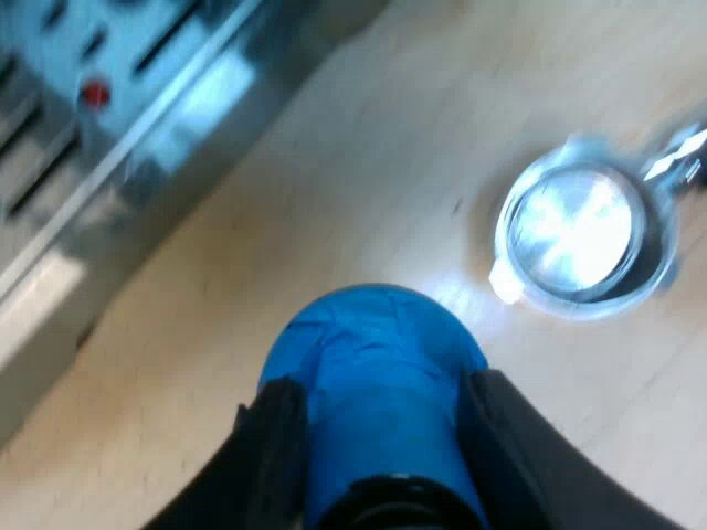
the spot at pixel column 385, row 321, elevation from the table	0.130 m.
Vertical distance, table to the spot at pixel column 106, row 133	0.056 m.
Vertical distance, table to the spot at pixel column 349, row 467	0.177 m.
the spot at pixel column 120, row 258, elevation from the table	0.040 m.
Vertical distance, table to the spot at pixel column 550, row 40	0.000 m.
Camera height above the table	0.266 m.
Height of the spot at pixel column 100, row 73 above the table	0.057 m.
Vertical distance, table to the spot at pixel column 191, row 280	0.000 m.
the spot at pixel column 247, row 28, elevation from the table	0.055 m.
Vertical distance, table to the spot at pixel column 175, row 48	0.056 m.
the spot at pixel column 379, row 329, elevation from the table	0.133 m.
